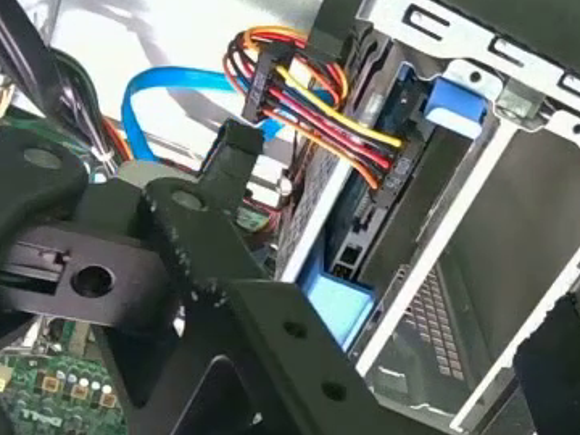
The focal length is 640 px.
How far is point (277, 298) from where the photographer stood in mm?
87

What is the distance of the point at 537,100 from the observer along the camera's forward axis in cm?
18.4

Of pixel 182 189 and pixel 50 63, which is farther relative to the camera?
pixel 50 63

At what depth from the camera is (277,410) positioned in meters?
0.073

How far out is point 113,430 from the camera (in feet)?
1.448

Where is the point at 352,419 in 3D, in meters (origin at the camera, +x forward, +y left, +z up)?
(0.071, -0.007, -0.023)

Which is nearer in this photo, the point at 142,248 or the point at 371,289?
the point at 142,248

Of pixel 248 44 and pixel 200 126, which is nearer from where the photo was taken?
pixel 248 44

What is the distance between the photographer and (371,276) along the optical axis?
8.51 inches

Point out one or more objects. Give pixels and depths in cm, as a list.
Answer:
- disk (358, 198): 20.9 cm

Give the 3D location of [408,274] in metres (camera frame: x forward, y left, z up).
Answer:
(0.215, -0.040, -0.020)

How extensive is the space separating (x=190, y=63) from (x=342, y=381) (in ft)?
0.949

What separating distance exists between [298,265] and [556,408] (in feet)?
0.378

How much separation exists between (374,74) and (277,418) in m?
0.178

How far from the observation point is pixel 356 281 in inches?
8.56

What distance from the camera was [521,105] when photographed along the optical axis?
18.5 centimetres

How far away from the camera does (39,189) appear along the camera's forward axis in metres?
0.092

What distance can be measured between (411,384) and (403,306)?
1.73 inches
